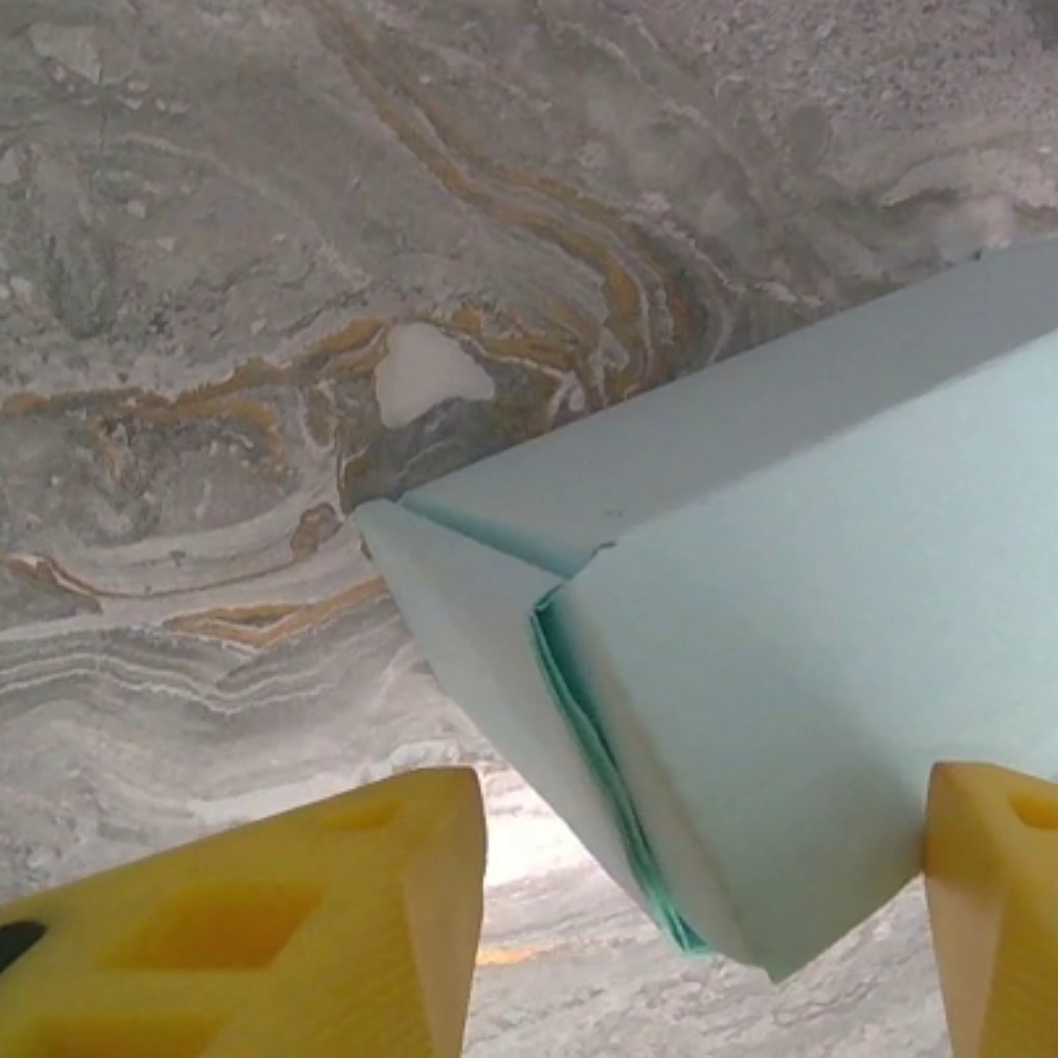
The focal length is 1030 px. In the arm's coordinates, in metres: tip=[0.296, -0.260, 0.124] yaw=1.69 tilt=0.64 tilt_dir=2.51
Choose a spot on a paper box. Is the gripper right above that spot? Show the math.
Paper box: at (1012, 515)
Spot straight below the gripper: (698, 826)
Offset right in the image ~ 0.037 m
Offset up in the image ~ 0.028 m
Image right, in the arm's axes = (cos(yaw), sin(yaw)) = (cos(1.69), sin(1.69)) = (-0.119, 0.993)
Image up, in the arm's axes = (-sin(yaw), cos(yaw)) = (-0.993, -0.119)
Move = offset right * image right + offset up * image up = 0.037 * (-0.119, 0.993) + 0.028 * (-0.993, -0.119) = (-0.032, 0.033) m
Target = tip + move = (0.296, -0.260) + (-0.032, 0.033) = (0.264, -0.227) m
Length of the move = sqrt((-0.032)**2 + 0.033**2) = 0.046 m
Lined up (within 0.02 m)? 0.046 >= 0.02, so no
